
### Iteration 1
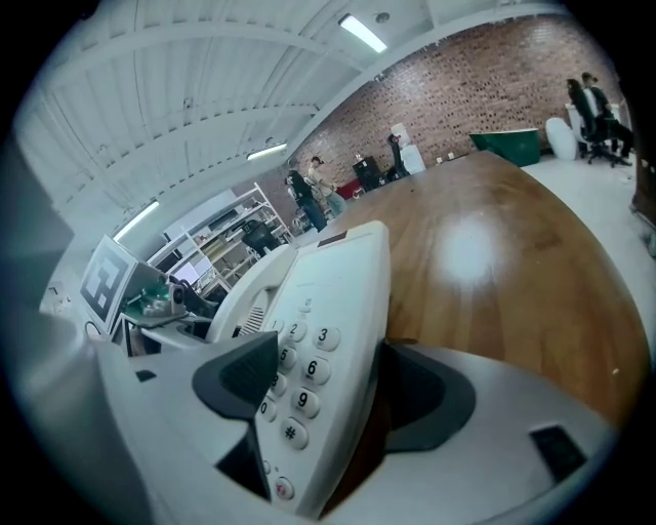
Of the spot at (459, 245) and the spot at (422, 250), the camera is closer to the spot at (459, 245).
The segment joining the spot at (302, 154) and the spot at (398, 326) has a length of 503cm.

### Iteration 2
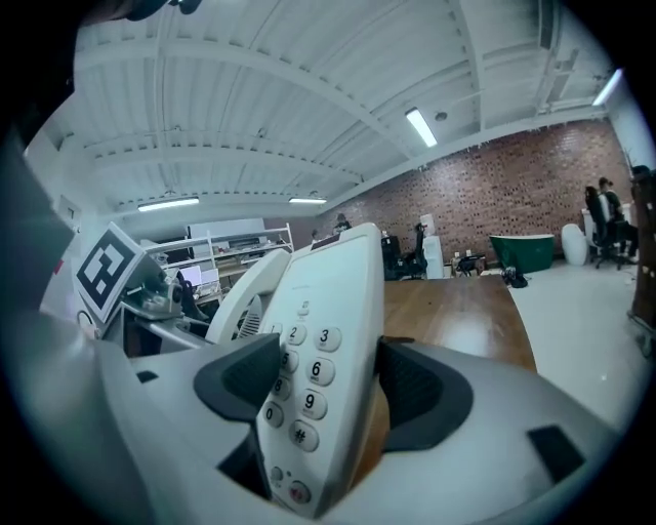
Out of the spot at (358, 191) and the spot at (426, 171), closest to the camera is the spot at (426, 171).
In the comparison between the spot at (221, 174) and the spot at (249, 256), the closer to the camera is the spot at (221, 174).
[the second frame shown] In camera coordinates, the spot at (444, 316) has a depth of 37cm.
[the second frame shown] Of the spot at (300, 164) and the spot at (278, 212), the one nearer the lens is the spot at (300, 164).
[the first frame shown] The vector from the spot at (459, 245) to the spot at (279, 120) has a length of 417cm.
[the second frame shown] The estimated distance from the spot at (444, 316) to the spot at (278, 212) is 462cm.
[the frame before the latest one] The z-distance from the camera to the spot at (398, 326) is 13cm.
